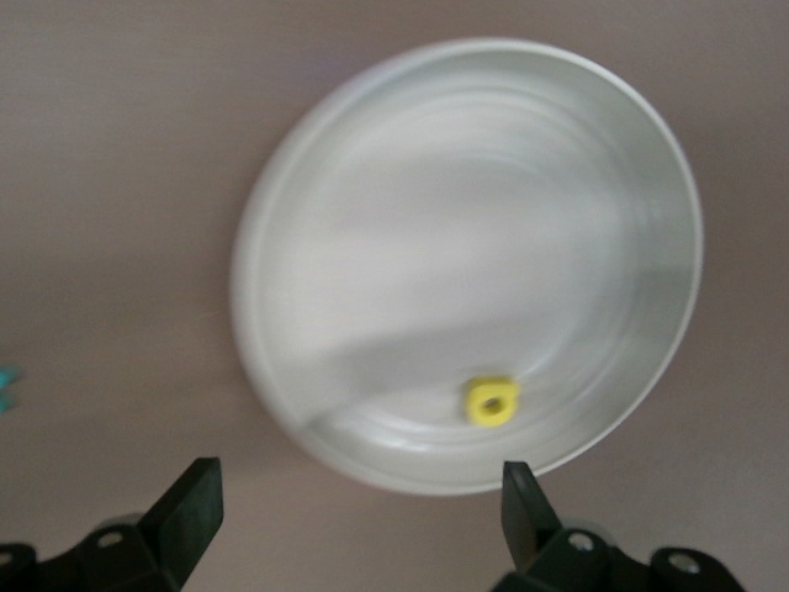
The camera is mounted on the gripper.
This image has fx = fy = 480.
The beige plate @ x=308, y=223 sideways from the fingers: how far?
[A] 25 mm to the right
[B] 25 mm to the left

[B]

If the hand keeps moving straight where it points, how far until the fingertips are level with the beige plate?
[A] 181 mm
[B] 386 mm
[C] 40 mm
[D] 85 mm

[C]

How big a vertical shift, in the end effector's frame, aims the gripper at the beige plate?
[A] 86 mm down
[B] 86 mm up

[B]

